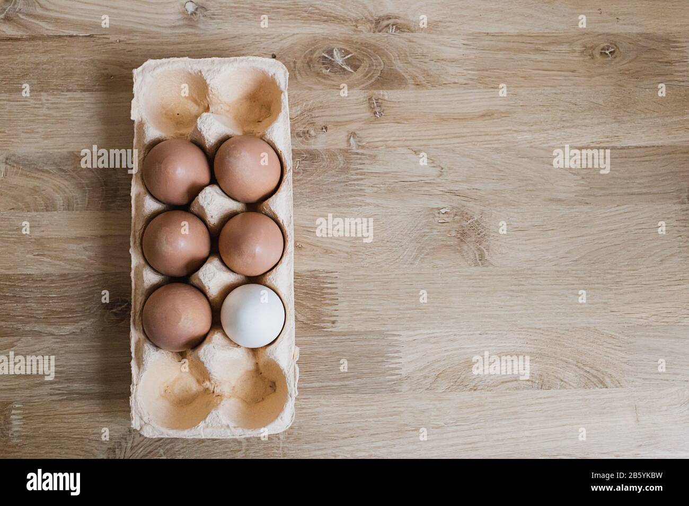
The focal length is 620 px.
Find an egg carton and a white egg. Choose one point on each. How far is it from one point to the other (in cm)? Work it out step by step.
Egg carton: pixel (218, 362), depth ≈ 41.2 cm
White egg: pixel (252, 315), depth ≈ 39.2 cm
Offset in the image plane ≈ 4.2 cm
Depth offset = 41.2 − 39.2 = 2.0 cm
Distance = √(offset in the image plane² + depth offset²) = √(4.2² + 2.0²) = 4.7 cm
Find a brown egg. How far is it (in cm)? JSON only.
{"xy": [247, 169], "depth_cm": 40.2}
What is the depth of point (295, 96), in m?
0.472
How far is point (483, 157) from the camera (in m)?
0.470
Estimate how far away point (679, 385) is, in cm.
46.2
